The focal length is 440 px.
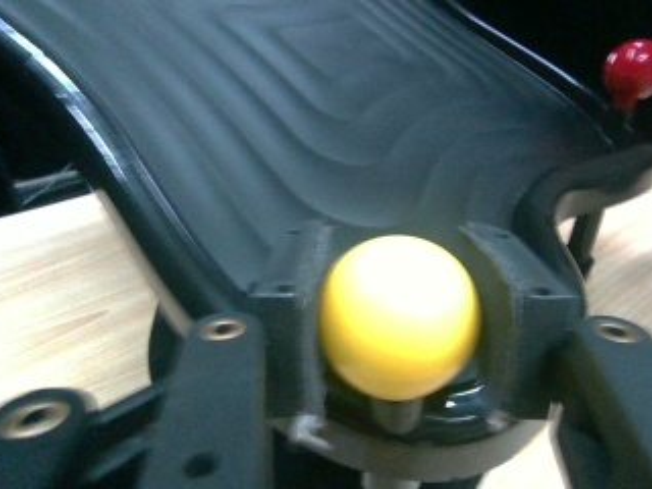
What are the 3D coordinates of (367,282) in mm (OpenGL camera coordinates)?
(7, -7, -77)

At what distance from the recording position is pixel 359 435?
0.292 feet

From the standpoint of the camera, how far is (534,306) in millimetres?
66

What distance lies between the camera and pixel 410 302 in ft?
0.24

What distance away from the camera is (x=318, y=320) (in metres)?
0.08

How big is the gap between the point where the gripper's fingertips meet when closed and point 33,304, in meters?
0.29

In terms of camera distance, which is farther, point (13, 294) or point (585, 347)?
point (13, 294)

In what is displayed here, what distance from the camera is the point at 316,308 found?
7.8 centimetres

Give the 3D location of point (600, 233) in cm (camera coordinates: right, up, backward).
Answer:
(22.7, 0.9, -35.1)

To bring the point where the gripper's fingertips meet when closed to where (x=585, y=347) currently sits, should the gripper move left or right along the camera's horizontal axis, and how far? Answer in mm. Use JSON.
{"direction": "right", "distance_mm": 20}

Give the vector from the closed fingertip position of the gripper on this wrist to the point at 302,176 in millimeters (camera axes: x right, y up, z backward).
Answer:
(-26, 34, -69)

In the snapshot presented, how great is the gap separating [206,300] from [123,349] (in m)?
0.20

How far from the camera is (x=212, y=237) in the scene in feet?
0.45

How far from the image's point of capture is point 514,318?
0.221 ft

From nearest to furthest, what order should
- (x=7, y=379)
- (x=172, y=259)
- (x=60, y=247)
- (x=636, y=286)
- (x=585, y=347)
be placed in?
(x=585, y=347), (x=172, y=259), (x=7, y=379), (x=636, y=286), (x=60, y=247)

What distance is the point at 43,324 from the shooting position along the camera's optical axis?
0.948ft

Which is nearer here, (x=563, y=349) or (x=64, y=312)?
(x=563, y=349)

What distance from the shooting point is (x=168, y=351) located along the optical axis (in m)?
0.26

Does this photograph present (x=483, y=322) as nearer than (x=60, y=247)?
Yes

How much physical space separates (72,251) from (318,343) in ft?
1.14

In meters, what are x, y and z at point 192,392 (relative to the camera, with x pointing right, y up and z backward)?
(-0.017, -0.019, -0.056)

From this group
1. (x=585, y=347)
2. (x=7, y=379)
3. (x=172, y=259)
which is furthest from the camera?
(x=7, y=379)

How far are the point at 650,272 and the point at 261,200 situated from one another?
0.30 m

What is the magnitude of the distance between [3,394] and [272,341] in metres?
0.25

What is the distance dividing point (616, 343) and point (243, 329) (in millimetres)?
54

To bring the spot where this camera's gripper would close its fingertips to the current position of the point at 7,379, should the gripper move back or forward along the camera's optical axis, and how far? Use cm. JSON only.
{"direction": "forward", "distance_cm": 14.1}

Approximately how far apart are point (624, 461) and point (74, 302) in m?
0.33
